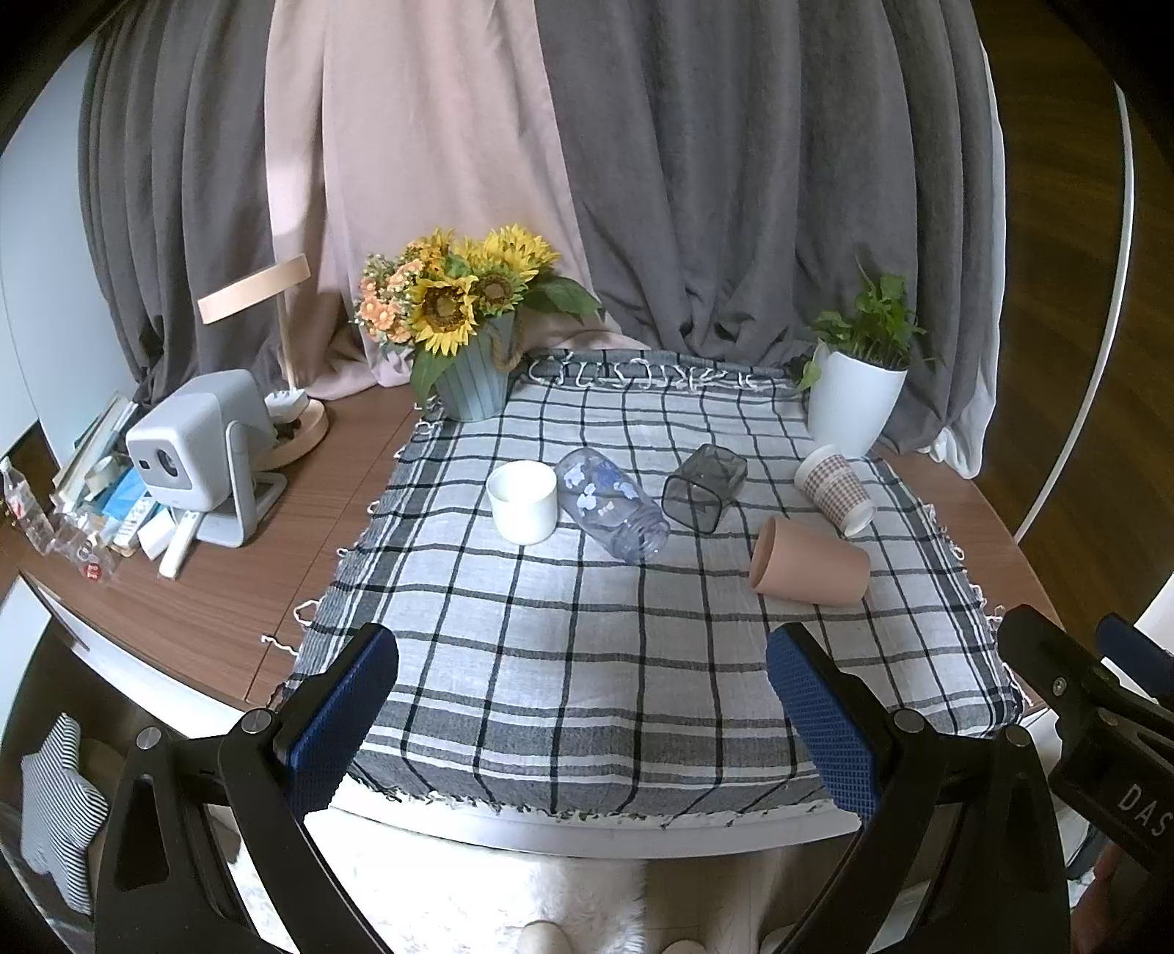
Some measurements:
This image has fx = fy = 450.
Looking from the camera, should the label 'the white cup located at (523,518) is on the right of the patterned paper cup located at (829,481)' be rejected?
Yes.
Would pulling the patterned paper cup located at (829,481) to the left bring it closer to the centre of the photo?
Yes.
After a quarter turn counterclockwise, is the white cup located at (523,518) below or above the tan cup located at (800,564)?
Below.
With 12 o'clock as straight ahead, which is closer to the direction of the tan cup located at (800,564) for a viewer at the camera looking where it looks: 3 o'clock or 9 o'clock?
3 o'clock.
